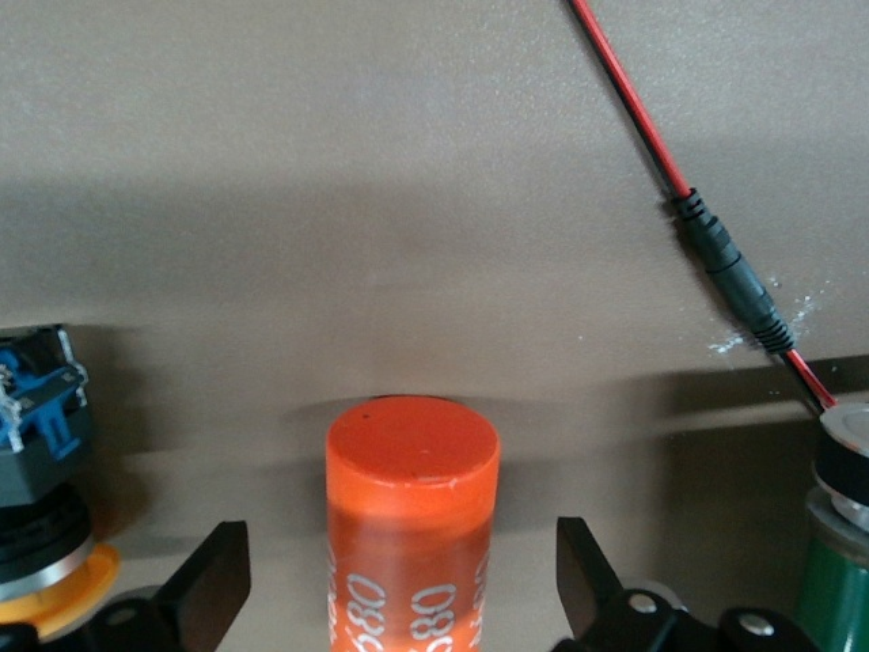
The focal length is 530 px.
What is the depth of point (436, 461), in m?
0.128
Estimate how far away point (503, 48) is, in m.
0.133
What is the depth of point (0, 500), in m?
0.128
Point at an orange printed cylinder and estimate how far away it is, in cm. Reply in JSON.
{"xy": [409, 524], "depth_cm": 12.2}
